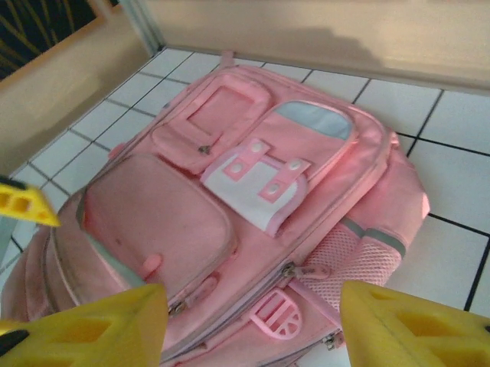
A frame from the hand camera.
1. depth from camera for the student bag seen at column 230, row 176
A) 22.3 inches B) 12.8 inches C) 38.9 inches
B
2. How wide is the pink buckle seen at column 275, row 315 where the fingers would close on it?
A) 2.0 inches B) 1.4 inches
B
